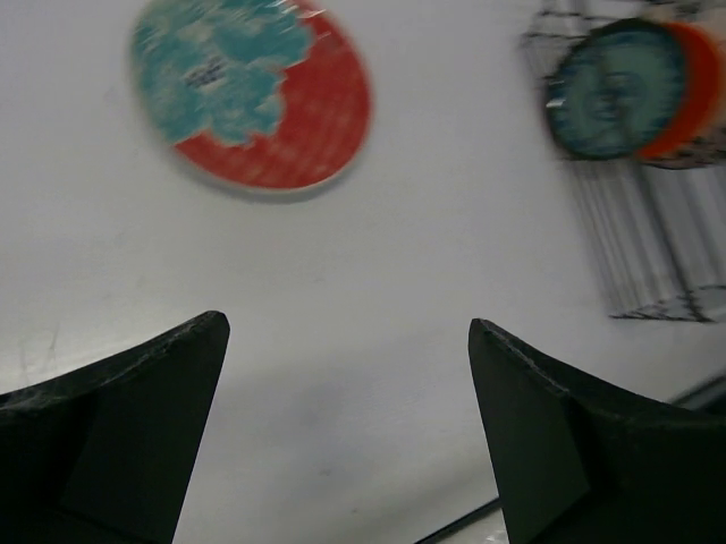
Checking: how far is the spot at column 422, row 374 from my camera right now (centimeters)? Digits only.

41.1

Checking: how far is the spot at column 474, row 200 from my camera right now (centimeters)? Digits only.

48.2

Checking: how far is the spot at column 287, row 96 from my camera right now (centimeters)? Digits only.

41.1

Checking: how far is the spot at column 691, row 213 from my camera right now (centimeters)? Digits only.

62.5

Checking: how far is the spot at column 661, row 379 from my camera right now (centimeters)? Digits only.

52.7

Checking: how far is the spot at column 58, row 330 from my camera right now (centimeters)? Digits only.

31.3

